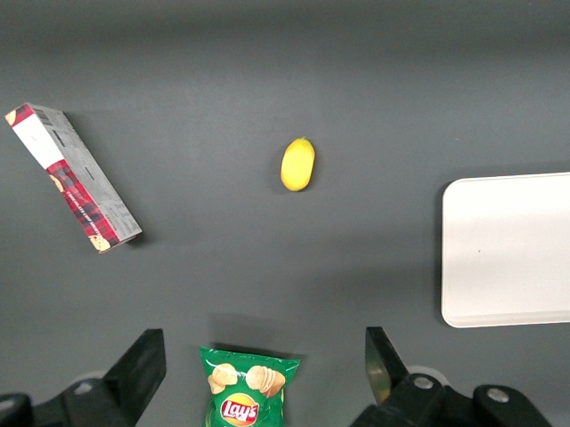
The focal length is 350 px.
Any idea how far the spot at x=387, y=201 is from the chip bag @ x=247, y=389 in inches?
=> 15.7 inches.
